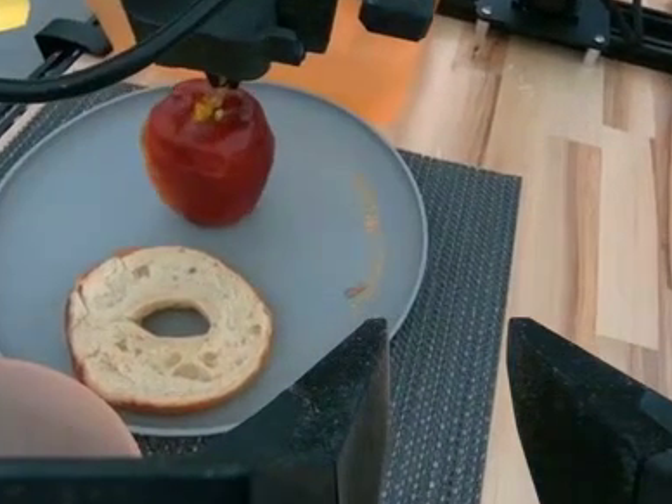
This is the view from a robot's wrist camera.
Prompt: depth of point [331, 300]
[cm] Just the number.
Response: 34.9

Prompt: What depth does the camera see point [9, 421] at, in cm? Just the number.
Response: 26.0

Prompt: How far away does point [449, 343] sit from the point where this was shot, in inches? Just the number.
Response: 13.3

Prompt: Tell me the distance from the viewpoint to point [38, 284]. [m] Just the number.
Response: 0.342

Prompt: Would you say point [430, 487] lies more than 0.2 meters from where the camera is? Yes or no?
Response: yes

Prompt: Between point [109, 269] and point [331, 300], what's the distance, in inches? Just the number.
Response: 5.0

